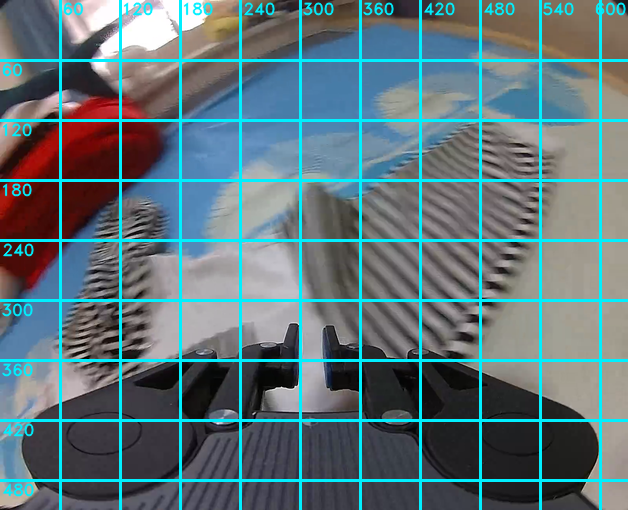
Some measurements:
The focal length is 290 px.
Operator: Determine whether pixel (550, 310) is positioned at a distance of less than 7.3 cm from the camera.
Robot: Nope
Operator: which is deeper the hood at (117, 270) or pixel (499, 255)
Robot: hood at (117, 270)
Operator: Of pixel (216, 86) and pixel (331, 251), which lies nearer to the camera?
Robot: pixel (331, 251)
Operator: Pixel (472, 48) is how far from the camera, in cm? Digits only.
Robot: 45.4
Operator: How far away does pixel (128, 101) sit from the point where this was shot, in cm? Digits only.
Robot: 58.3
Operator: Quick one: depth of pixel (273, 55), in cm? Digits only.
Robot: 81.1
